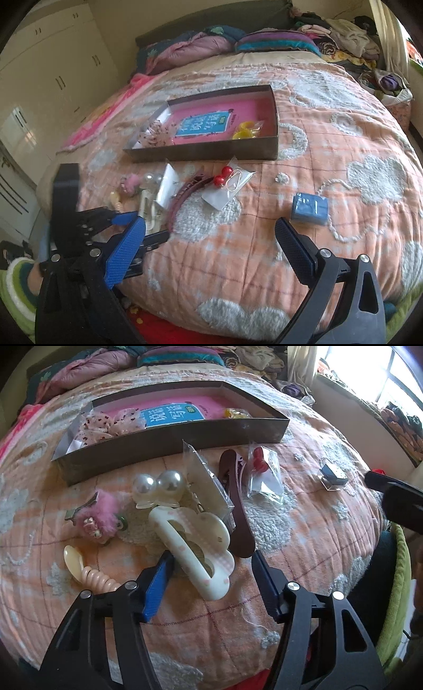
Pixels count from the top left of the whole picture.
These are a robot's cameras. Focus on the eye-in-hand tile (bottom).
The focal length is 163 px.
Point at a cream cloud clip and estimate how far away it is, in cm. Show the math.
Position in the image: (192, 541)
Edge pixels: (175, 508), (229, 583)
Size in the image = √((229 − 175)² + (583 − 508)²) = 92 px
Actual size ≈ 6.2 cm
Depth = focal length × actual size / size in the image = 163 × 6.2 / 92 = 11.0 cm
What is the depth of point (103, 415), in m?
0.153
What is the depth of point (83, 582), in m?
0.085
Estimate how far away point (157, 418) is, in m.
0.207
